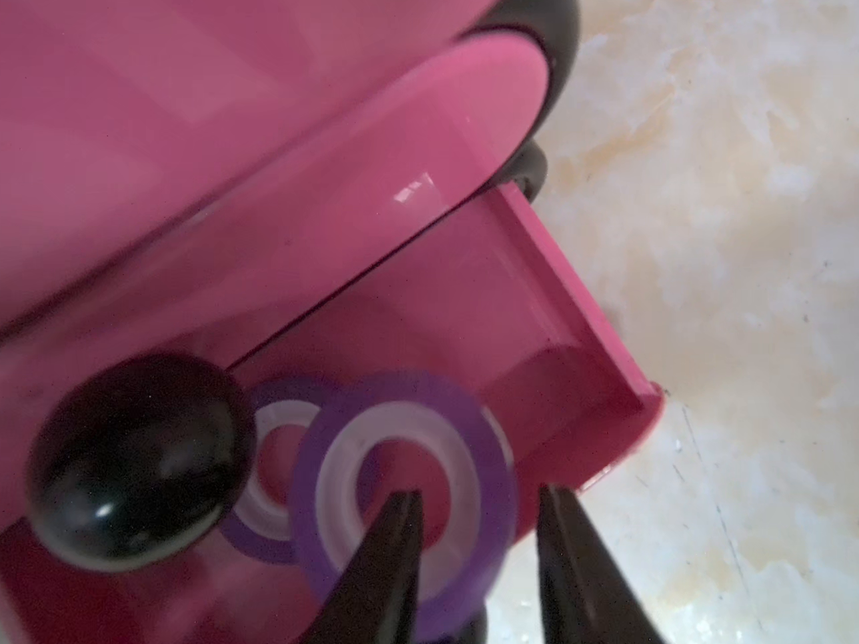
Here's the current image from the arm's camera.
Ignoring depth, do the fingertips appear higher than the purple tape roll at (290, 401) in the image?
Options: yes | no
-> no
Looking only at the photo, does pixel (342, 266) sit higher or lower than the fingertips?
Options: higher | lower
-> higher
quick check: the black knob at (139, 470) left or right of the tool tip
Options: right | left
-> left
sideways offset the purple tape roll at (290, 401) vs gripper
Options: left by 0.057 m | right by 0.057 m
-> left by 0.057 m
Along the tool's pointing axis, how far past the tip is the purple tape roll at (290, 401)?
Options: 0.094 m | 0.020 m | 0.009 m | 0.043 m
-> 0.043 m
